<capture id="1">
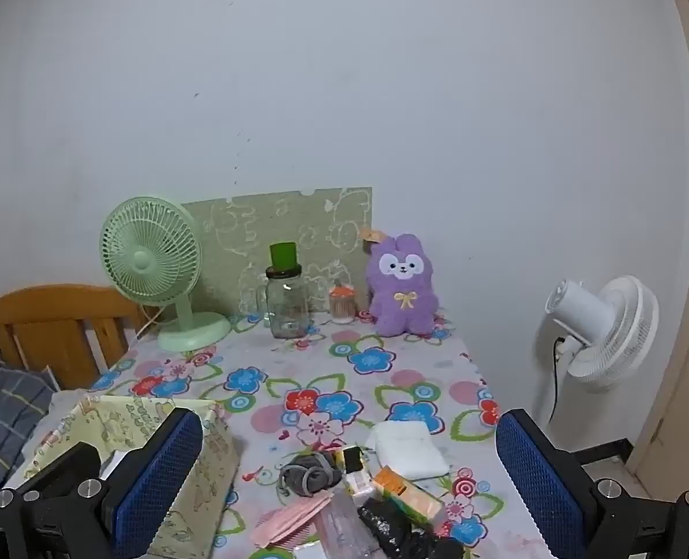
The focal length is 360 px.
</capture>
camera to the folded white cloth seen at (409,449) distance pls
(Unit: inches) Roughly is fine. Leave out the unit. 14
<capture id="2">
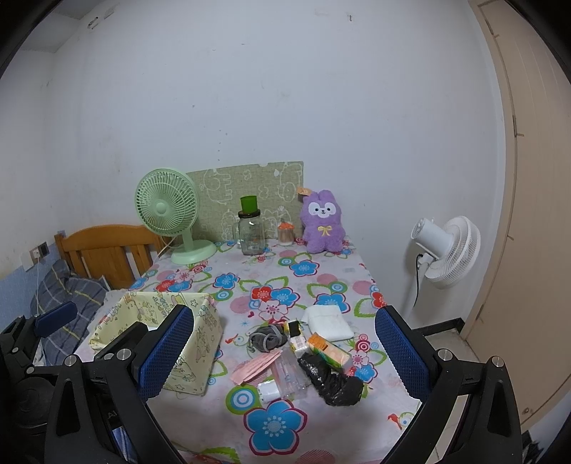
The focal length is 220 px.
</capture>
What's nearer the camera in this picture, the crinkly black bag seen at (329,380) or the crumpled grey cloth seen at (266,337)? crinkly black bag
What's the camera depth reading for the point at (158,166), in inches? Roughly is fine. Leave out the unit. 28
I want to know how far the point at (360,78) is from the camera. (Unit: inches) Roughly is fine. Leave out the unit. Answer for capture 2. 23
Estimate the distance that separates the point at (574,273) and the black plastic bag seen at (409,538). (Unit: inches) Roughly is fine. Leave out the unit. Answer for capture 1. 32
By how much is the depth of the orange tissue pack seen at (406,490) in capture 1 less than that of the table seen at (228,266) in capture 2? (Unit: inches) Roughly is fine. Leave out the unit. 15
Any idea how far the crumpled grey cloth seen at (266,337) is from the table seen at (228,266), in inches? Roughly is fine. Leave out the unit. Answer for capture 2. 14
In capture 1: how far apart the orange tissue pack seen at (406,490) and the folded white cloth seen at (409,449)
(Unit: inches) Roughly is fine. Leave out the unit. 3
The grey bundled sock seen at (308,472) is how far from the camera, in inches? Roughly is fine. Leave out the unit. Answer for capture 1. 12
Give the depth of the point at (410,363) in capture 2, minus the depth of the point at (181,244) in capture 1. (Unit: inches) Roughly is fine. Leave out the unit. -20
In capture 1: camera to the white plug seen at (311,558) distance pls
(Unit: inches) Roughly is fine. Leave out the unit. 9
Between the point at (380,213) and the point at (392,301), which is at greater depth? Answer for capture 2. point at (392,301)
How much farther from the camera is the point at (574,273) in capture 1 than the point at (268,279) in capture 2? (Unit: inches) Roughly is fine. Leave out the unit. 9
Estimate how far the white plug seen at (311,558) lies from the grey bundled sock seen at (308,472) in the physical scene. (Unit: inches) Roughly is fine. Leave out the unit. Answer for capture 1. 4
